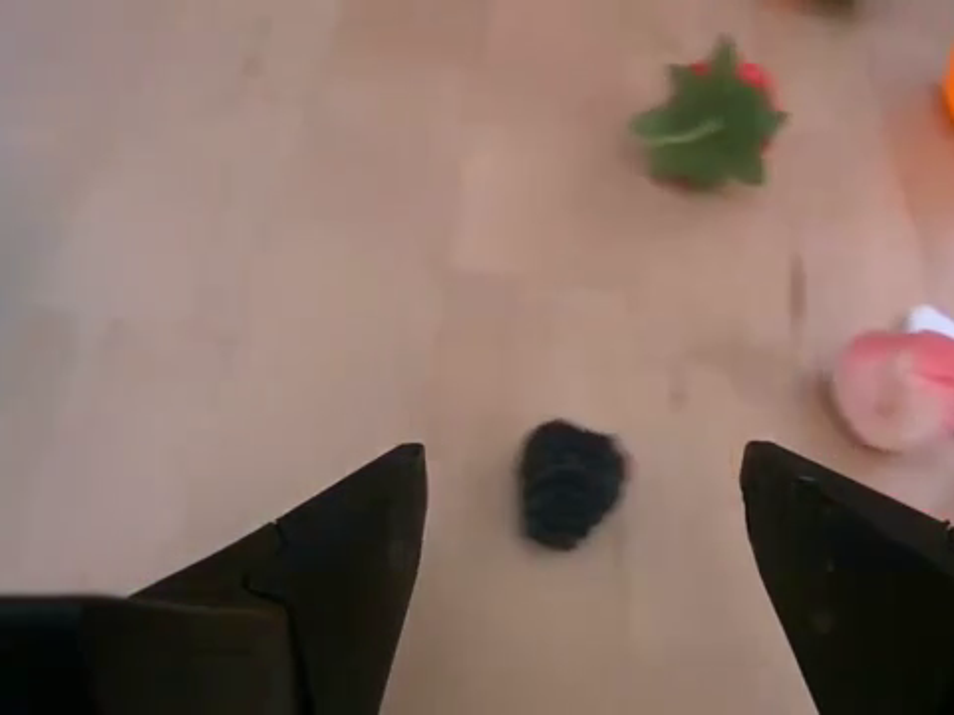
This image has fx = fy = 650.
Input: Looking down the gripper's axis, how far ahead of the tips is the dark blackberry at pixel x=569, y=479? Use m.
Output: Close to 0.015 m.
